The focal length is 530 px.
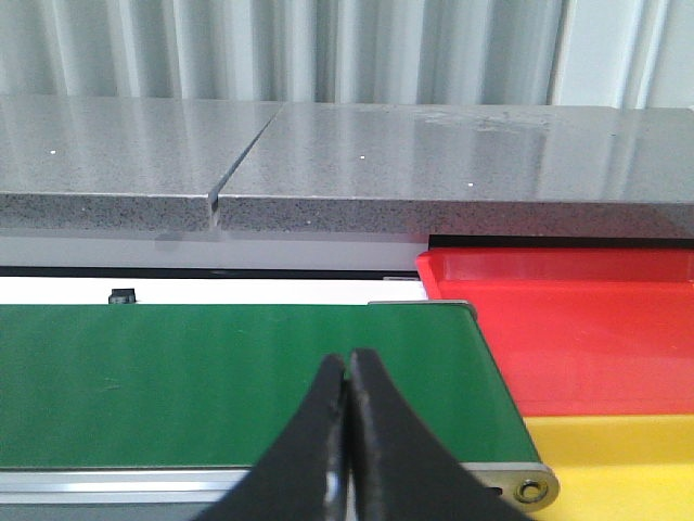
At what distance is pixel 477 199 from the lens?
511 mm

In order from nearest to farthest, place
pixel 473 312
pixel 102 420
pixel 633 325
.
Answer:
1. pixel 102 420
2. pixel 473 312
3. pixel 633 325

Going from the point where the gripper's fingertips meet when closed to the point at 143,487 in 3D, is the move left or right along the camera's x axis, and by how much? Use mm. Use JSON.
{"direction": "left", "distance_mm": 94}

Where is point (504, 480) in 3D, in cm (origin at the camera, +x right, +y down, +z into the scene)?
(7.0, 10.4, 24.2)

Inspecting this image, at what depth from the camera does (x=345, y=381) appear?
0.098m

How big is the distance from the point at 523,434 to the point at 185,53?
924 mm

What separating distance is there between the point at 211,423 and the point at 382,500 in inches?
8.79

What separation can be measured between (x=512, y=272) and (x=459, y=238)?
0.065 meters

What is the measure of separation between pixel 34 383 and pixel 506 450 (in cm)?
25.1

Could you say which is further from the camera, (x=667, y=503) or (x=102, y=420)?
(x=667, y=503)

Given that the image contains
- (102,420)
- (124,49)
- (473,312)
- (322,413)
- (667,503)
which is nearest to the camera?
(322,413)

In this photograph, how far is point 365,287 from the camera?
53.9 centimetres

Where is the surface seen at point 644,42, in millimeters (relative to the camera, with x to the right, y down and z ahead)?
(529, -372, 966)

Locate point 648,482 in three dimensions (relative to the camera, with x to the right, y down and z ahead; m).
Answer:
(0.177, 0.138, 0.318)

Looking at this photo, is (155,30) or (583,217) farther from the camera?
(155,30)

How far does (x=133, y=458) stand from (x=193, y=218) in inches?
11.78

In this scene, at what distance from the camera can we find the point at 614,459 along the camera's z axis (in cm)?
32.6

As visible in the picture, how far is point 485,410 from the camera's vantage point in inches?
10.96

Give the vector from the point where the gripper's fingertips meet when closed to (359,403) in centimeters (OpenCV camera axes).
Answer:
(0.1, -0.6, -2.7)

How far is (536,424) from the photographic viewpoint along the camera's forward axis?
322 mm

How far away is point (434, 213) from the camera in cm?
51.2

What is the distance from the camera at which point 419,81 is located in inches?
38.89

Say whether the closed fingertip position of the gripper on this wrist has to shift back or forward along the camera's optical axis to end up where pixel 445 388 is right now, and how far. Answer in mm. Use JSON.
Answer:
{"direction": "forward", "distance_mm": 177}

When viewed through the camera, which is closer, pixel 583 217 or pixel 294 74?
pixel 583 217

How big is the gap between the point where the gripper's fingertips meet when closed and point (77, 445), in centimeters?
19.8

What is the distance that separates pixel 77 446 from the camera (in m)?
0.253

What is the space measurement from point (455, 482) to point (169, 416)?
0.777 feet
